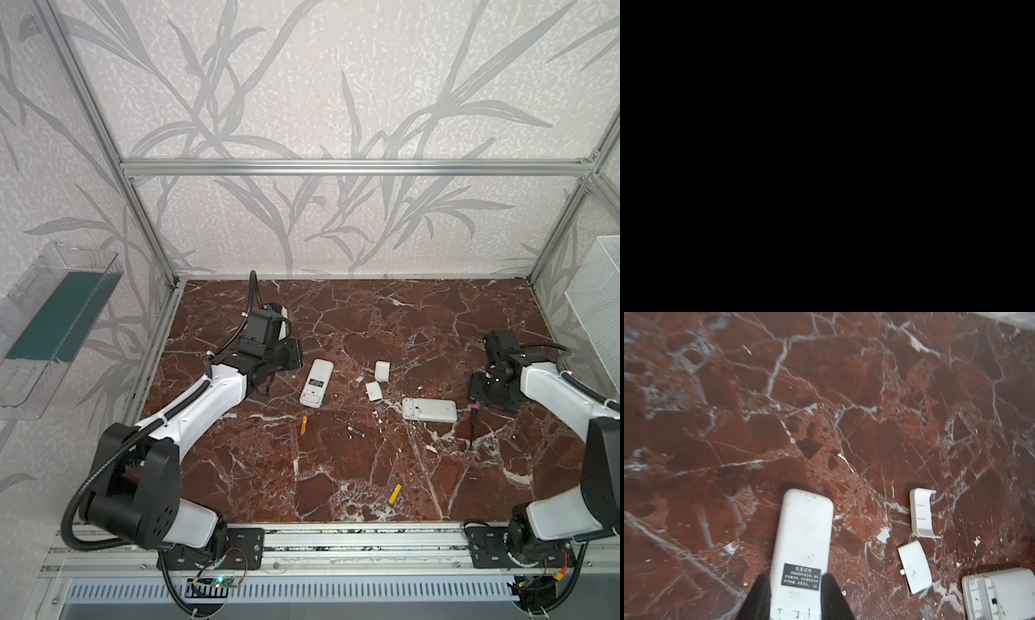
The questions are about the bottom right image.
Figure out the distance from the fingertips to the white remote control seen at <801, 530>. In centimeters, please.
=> Roughly 12.5 cm
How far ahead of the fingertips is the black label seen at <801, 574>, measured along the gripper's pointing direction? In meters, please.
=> Roughly 0.081 m
